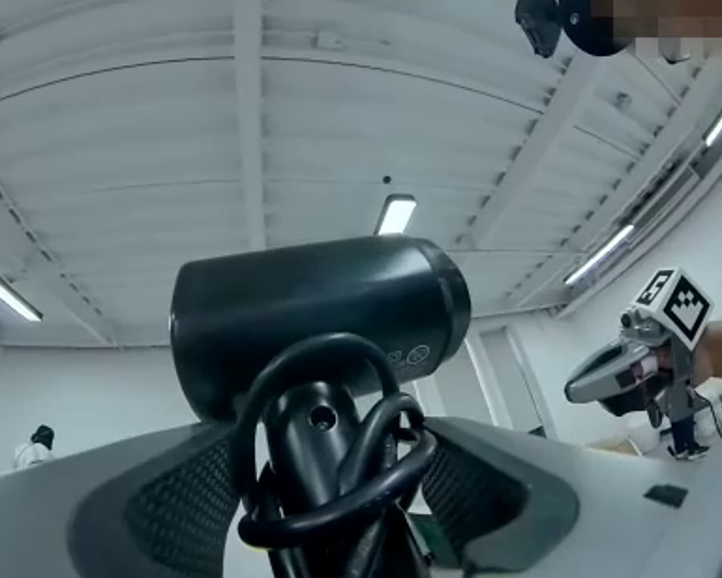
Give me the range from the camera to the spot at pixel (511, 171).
2.2m.
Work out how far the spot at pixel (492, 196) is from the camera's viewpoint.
2.5m.
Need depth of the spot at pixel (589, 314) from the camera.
5.1m.
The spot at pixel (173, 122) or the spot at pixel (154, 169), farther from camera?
The spot at pixel (154, 169).
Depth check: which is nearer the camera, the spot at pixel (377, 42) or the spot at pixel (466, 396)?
The spot at pixel (377, 42).
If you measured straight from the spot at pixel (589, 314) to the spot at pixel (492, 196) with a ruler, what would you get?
4.6m.
